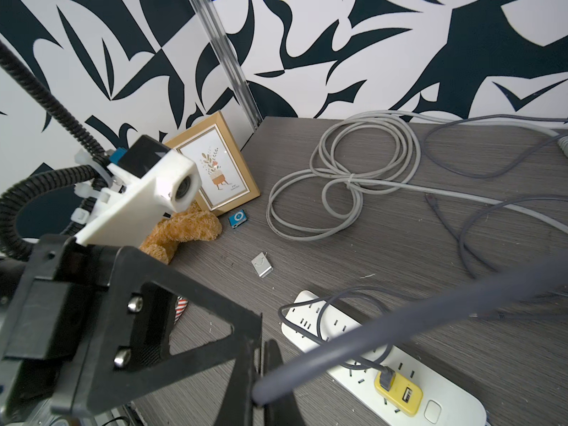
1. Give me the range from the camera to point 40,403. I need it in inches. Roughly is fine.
3
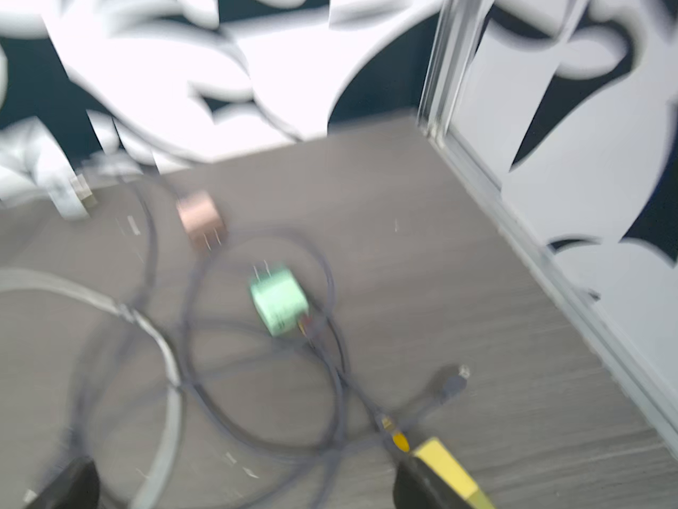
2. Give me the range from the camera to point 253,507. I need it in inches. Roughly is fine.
9
